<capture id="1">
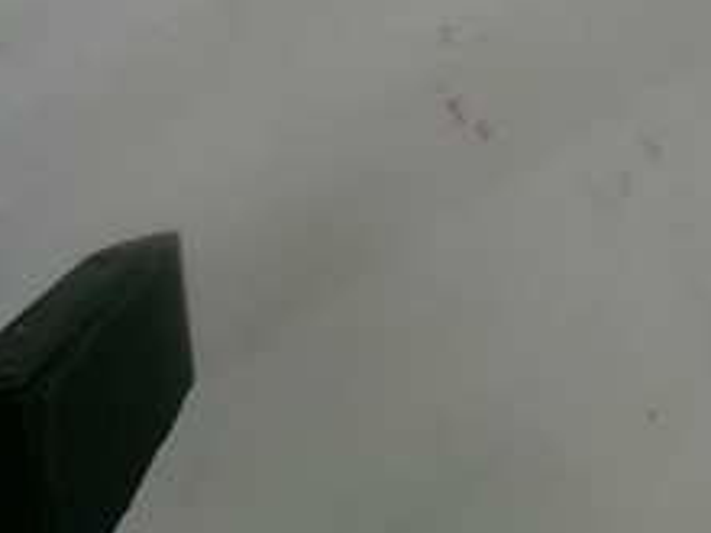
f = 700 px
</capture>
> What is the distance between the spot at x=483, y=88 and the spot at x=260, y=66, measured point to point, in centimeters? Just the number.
6.2
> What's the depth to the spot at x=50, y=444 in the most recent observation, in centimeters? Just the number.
6.7
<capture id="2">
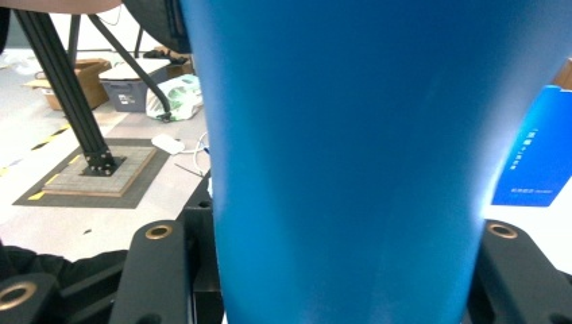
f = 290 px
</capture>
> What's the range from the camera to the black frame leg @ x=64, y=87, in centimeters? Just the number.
144.6
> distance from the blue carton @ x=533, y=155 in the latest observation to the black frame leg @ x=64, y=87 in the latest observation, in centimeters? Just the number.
181.3
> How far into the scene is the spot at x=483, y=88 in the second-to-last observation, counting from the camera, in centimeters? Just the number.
19.3
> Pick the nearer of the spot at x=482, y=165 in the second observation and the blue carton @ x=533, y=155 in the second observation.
spot at x=482, y=165 in the second observation
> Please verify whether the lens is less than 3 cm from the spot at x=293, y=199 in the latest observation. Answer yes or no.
No
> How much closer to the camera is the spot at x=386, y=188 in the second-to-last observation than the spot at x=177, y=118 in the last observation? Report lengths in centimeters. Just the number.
216.0
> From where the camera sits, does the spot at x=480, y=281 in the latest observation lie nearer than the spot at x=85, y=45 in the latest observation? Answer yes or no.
Yes
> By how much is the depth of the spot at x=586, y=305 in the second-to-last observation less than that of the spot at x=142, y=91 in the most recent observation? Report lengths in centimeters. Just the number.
225.8
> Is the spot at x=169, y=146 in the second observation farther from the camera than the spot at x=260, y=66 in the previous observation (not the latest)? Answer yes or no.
Yes
